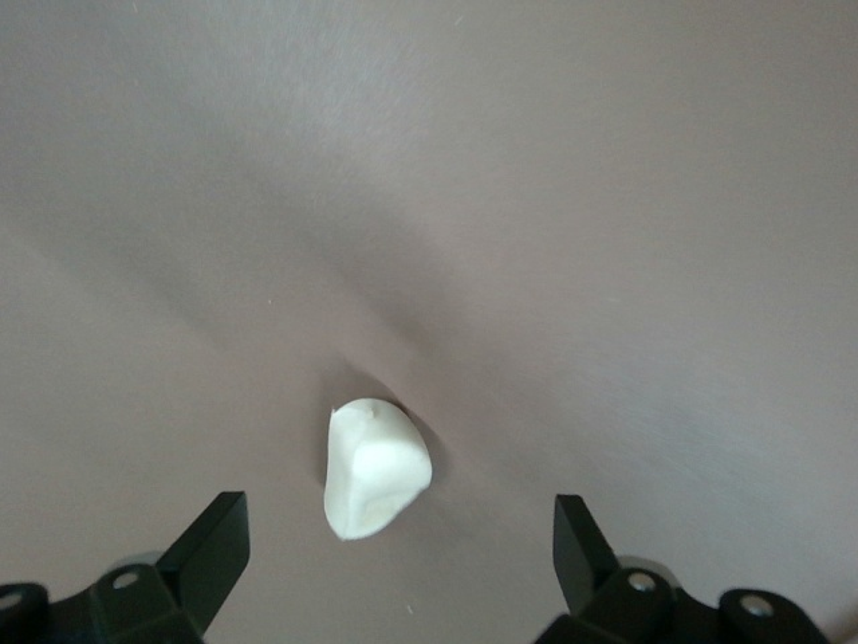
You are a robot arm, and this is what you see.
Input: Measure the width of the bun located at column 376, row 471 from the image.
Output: About 5.0 cm, judging by the image.
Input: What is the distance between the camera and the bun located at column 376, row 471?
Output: 23.3 cm, roughly.
